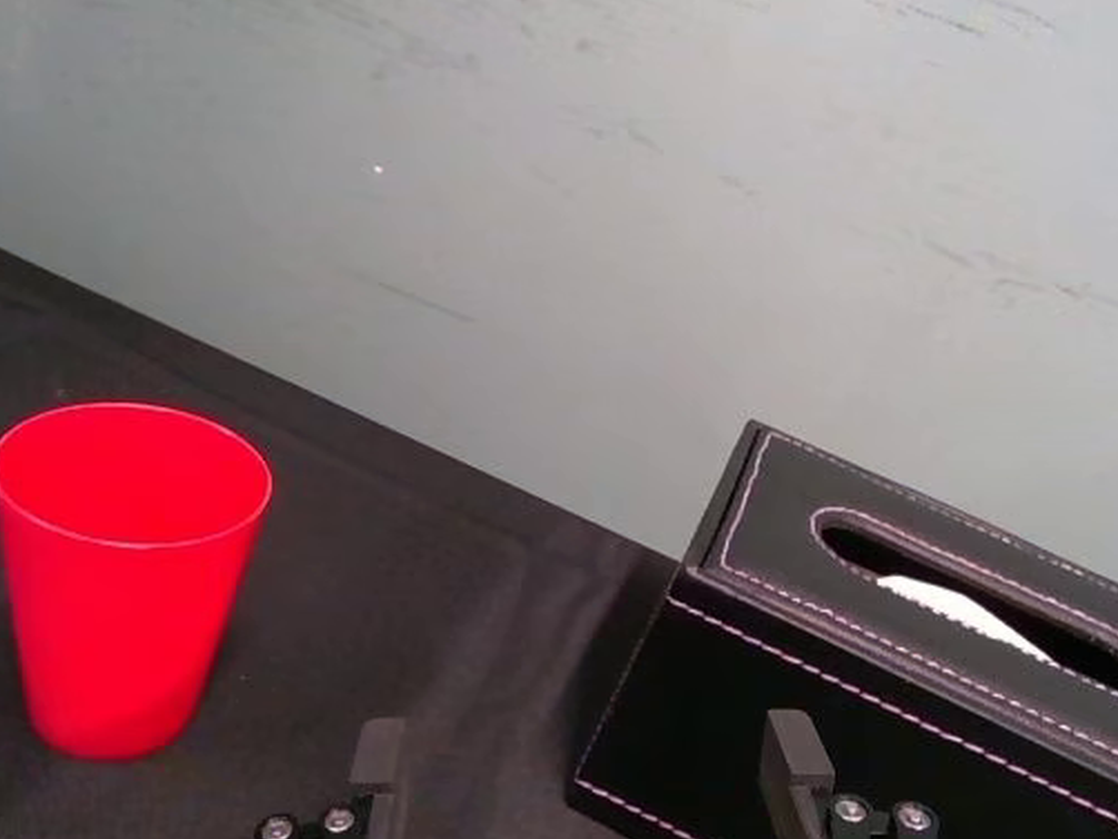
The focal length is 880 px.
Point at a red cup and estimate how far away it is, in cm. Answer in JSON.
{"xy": [132, 504], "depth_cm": 25.4}
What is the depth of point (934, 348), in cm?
61.6
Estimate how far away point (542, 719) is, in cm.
30.1
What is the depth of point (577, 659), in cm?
33.4
